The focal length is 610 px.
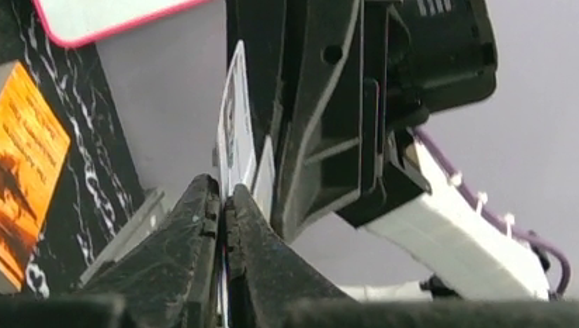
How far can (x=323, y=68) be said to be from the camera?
0.238m

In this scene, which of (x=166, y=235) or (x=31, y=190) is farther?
(x=31, y=190)

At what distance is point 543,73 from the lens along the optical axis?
0.735 metres

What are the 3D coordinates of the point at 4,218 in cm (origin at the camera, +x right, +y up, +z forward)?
(-23.1, -4.5, 47.8)

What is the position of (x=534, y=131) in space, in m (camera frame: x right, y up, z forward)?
(0.294, 0.041, 0.762)

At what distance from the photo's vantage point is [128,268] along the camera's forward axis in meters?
0.089

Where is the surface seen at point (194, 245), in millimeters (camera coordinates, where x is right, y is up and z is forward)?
(-16, -13, 99)

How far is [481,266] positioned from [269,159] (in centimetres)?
29.8

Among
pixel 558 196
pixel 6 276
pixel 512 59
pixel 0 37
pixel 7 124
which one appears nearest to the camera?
pixel 6 276

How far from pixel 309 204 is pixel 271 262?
0.148 metres

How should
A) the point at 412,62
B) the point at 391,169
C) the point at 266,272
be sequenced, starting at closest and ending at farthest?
the point at 266,272, the point at 412,62, the point at 391,169

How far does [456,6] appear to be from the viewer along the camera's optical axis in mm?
323

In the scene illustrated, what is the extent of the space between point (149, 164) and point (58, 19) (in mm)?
286

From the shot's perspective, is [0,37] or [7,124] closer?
[7,124]

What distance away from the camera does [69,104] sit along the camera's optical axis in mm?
654

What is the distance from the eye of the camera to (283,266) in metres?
0.092

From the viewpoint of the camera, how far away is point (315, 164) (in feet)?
0.818

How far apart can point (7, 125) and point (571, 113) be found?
62.7cm

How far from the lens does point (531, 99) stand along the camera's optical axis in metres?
0.748

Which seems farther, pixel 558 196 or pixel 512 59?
pixel 558 196

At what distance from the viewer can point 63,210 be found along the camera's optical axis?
0.603 m

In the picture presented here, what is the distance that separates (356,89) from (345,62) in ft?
0.074

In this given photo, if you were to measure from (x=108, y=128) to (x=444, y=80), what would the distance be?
1.665ft
